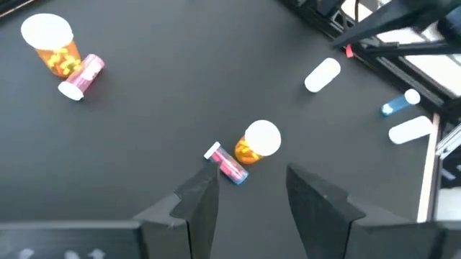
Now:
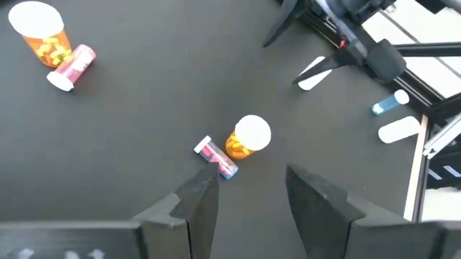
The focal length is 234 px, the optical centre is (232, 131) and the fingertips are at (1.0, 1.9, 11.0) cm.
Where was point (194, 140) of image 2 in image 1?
[203, 147]
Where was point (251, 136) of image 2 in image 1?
[261, 141]
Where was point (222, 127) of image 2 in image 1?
[231, 133]
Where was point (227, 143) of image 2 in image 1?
[237, 148]
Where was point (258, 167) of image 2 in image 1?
[268, 172]
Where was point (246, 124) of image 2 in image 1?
[256, 128]
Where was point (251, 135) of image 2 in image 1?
[261, 139]
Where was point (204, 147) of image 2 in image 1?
[214, 153]
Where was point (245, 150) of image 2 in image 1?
[255, 155]
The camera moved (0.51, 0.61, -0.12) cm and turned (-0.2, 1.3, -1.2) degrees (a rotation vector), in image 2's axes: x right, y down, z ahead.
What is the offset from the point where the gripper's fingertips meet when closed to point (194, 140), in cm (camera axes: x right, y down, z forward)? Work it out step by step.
Same point in image 1: (203, 147)
Lens distortion: small
Corrected for the turn = (203, 147) rotated by (0.2, -1.3, 1.2) degrees = (197, 146)
Shift in y = 146 − 140 = 6 px, too small to triangulate
Estimated depth ≈ 33.4 cm
Right of the camera = (x − centre x) × depth ÷ focal length = (194 − 232) × 33.4 ÷ 234 = -5.4 cm
Down from the camera = (y − centre y) × depth ÷ focal length = (140 − 131) × 33.4 ÷ 234 = 1.3 cm
From the fingertips = (right, down, depth) − fingertips = (-5.4, 1.3, 33.4) − (1.0, 1.9, 11.0) = (-6.4, -0.6, 22.4) cm
Between the fingers? no
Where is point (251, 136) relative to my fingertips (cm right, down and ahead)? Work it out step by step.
Same point in image 1: (261, 141)
Lens distortion: small
Corrected for the turn = (261, 141) rotated by (0.2, -1.3, 1.2) degrees = (255, 141)
Shift in y = 141 − 136 = 5 px, too small to triangulate
Estimated depth ≈ 29.2 cm
Right of the camera = (x − centre x) × depth ÷ focal length = (251 − 232) × 29.2 ÷ 234 = 2.4 cm
Down from the camera = (y − centre y) × depth ÷ focal length = (136 − 131) × 29.2 ÷ 234 = 0.6 cm
From the fingertips = (right, down, depth) − fingertips = (2.4, 0.6, 29.2) − (1.0, 1.9, 11.0) = (1.4, -1.3, 18.2) cm
Between the fingers? no
